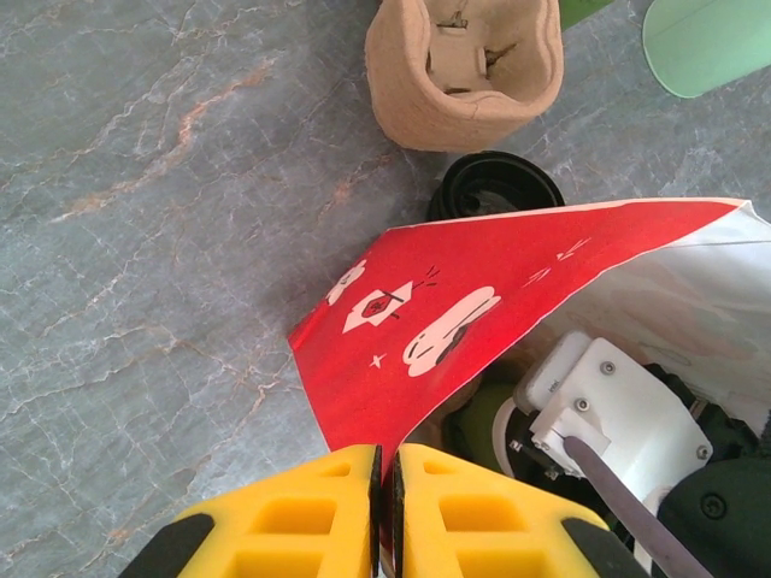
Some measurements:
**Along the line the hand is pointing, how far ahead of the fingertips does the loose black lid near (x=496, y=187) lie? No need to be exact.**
approximately 28 centimetres

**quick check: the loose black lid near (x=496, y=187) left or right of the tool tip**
right

